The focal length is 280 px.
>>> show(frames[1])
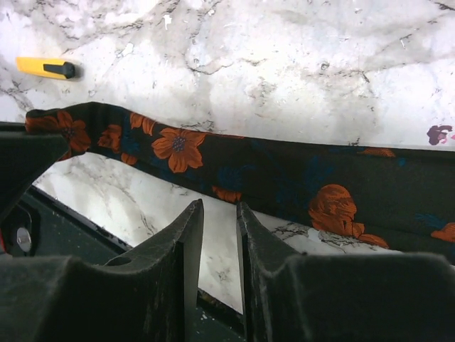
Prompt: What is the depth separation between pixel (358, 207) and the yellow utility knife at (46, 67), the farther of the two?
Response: Approximately 109 mm

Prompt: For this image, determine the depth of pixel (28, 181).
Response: Approximately 155 mm

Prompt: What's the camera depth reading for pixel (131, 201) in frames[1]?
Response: Approximately 226 mm

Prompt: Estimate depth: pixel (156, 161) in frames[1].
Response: Approximately 193 mm

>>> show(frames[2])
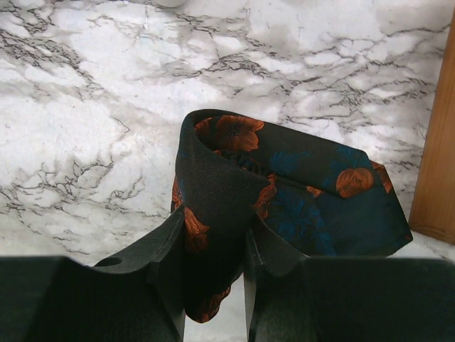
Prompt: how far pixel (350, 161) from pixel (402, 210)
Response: Approximately 56 mm

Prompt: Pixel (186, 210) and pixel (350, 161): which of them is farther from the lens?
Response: Pixel (350, 161)

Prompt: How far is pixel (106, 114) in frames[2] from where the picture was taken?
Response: Approximately 202 mm

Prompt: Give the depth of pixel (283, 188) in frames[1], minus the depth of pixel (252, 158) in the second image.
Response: -25 mm

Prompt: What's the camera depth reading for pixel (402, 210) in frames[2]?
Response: Approximately 192 mm

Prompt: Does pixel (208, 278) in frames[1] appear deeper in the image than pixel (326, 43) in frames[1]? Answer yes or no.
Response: Yes

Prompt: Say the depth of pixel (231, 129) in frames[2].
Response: Approximately 171 mm

